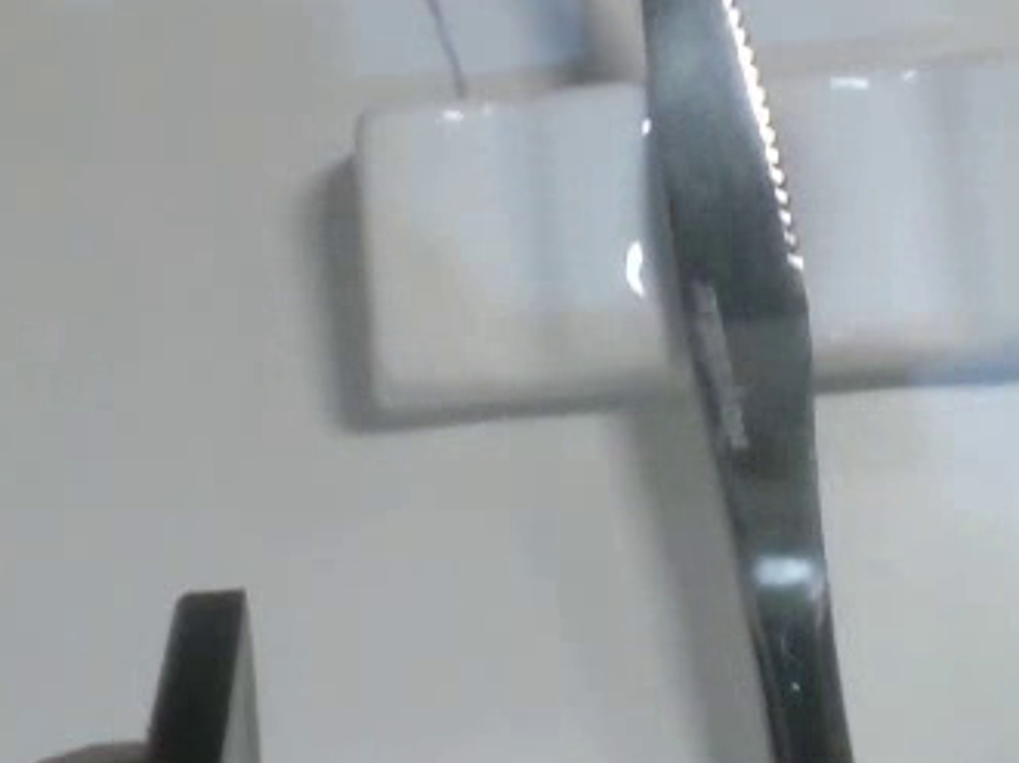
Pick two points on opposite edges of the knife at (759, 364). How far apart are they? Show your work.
Real size ~ 1.6 cm
Edges: (699, 375), (812, 355)
Apparent size = sqrt((812 - 699)**2 + (375 - 355)**2) = 115 px
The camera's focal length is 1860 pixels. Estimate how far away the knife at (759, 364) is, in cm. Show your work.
Distance = focal length * real size / apparent size = 1860 * 1.6 / 115 = 25.9 cm
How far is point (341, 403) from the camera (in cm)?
28.3
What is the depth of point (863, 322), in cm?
26.2
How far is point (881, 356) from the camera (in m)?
0.26
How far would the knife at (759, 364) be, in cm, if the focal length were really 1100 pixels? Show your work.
Distance = focal length * real size / apparent size = 1100 * 1.6 / 115 = 15.3 cm
